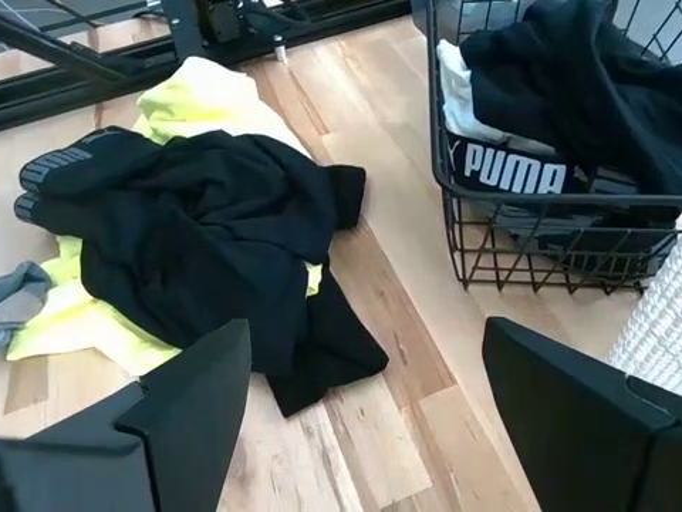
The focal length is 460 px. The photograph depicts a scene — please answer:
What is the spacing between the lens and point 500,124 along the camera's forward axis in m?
0.315

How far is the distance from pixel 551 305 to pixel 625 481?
29.8 cm

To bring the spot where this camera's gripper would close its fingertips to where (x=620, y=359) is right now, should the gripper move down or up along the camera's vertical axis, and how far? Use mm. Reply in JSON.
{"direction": "down", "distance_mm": 33}

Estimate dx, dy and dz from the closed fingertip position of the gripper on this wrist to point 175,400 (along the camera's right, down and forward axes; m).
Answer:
(-0.032, 0.003, -0.044)

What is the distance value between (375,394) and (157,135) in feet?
1.025

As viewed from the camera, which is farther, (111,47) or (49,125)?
(111,47)

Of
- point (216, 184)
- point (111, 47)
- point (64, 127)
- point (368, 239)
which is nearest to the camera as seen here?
point (216, 184)

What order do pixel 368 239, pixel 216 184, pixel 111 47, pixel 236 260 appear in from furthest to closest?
pixel 111 47 > pixel 368 239 > pixel 216 184 > pixel 236 260

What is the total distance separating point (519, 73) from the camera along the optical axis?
1.000 feet

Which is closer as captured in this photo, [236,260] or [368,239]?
[236,260]

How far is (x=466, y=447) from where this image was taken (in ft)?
0.932

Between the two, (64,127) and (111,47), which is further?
(111,47)

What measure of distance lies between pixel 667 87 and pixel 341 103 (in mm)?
296

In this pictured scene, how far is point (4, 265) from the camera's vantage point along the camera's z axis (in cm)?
39.3

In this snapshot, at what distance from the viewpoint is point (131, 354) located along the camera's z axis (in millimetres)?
333

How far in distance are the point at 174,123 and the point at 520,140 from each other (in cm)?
29.8

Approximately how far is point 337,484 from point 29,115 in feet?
1.706

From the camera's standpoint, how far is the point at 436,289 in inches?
13.90

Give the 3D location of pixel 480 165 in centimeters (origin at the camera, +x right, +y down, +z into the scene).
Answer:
(10.3, -6.7, 34.0)

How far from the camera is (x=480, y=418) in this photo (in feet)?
0.965

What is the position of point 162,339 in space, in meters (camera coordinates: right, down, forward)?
(-0.123, 0.057, 0.312)

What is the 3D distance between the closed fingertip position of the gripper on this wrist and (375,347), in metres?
0.210

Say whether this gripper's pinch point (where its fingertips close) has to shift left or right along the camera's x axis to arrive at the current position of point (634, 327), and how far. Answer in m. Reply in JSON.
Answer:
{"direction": "right", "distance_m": 0.125}

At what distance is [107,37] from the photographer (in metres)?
0.613

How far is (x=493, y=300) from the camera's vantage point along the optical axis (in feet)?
1.131

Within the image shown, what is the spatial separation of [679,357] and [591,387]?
151mm

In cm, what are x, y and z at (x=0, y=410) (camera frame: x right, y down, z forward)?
(-24.0, 10.9, 31.5)
